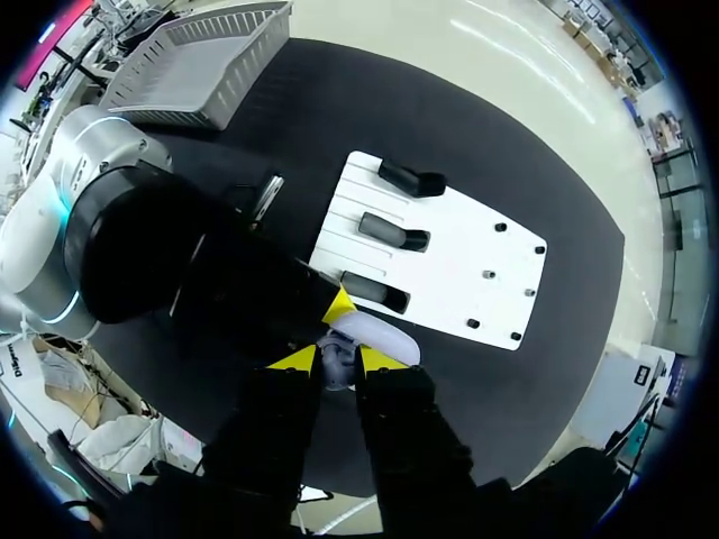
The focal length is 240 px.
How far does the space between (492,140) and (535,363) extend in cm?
33.7

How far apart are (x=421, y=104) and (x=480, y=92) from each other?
0.122m

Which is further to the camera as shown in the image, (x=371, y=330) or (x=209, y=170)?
(x=209, y=170)

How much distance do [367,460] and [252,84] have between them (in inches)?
22.12

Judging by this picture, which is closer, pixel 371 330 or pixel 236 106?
pixel 371 330

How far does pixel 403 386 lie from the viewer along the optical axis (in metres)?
0.076

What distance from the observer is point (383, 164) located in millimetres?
220

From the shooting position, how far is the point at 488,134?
0.255 m

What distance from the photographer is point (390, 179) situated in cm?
22.4

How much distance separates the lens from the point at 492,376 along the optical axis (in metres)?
0.253

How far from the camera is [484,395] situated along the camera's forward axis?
25.3 centimetres

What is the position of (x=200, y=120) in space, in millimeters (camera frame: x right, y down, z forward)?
(-180, -175, 214)

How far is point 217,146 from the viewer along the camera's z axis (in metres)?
0.249

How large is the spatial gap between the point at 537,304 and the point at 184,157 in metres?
0.534

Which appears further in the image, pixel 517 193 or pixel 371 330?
pixel 517 193

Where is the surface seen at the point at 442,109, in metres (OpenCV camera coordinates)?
(0.129, -0.207, 0.254)

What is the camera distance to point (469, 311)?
0.809ft

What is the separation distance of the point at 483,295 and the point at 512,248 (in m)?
0.075

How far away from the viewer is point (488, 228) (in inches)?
9.74

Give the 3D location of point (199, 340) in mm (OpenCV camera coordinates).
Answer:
(-186, 100, 248)

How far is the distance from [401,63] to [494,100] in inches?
6.23
